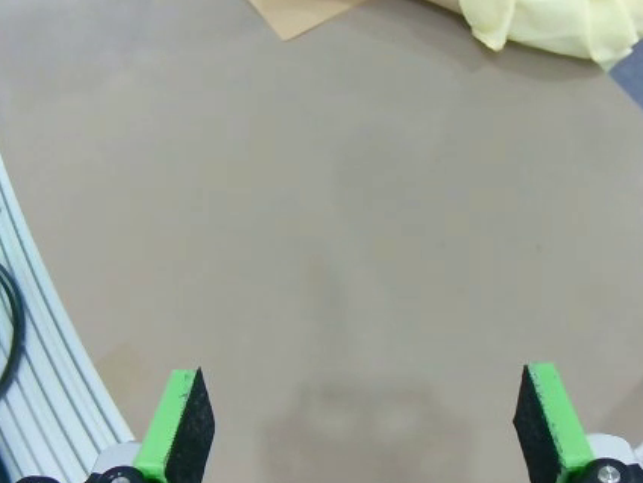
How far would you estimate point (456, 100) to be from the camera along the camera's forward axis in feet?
1.711

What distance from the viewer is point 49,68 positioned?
22.63 inches

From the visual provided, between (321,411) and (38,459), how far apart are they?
39.0 cm

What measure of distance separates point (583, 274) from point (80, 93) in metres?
0.550

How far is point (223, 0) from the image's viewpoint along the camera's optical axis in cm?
58.4

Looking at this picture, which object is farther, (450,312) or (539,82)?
(539,82)

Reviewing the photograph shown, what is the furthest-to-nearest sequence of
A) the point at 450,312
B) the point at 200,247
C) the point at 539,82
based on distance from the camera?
the point at 539,82, the point at 200,247, the point at 450,312

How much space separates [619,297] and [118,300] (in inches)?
17.98

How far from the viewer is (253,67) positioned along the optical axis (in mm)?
550

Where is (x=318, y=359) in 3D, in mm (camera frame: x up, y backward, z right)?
(-98, -453, -3)

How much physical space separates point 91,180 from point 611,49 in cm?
55.5

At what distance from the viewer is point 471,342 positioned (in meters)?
0.447

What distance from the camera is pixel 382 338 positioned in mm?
455

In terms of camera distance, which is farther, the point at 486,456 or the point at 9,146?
the point at 9,146

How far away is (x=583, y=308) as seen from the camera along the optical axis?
17.63 inches

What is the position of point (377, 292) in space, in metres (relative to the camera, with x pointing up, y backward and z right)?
(-0.044, -0.467, 0.047)

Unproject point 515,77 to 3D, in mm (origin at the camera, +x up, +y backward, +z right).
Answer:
(169, -526, 198)

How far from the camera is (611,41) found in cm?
48.7

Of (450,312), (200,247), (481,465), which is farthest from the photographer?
(200,247)

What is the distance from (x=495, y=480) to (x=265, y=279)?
0.853ft

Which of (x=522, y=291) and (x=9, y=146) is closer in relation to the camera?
(x=522, y=291)

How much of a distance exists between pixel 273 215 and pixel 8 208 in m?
0.430

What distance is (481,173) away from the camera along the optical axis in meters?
0.495
